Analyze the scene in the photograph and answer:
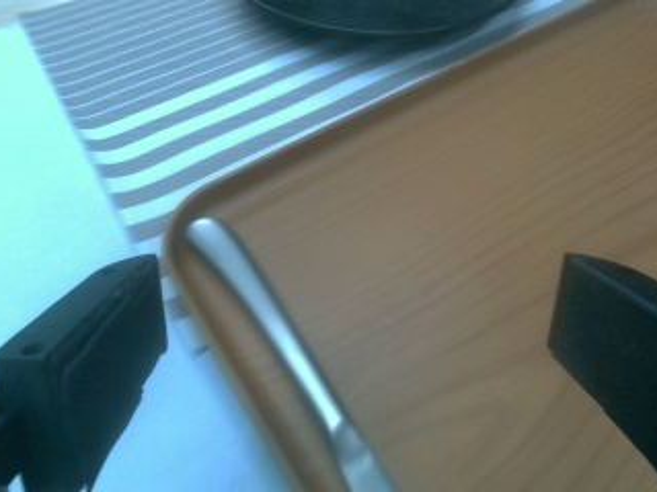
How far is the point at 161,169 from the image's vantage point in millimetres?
222

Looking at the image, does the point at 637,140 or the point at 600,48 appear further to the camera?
the point at 600,48

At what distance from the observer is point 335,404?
156 mm

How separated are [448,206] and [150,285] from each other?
0.154 metres

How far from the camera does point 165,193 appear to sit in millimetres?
213

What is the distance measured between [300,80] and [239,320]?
156 mm

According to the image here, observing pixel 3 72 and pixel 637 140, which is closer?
pixel 637 140

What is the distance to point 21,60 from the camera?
27.6cm

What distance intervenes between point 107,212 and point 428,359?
0.517 ft

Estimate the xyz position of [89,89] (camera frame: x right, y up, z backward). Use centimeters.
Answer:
(-14.2, 9.3, -25.8)

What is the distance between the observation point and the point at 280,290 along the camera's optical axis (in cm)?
18.2

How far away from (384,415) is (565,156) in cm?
15.8

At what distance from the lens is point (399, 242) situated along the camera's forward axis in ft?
0.641

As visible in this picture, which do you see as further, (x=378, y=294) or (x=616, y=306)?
(x=378, y=294)

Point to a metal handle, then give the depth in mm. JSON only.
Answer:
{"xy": [267, 308], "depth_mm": 175}

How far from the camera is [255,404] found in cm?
15.1

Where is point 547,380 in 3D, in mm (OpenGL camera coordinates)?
(79, -49, -163)

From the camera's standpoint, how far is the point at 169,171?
0.726ft
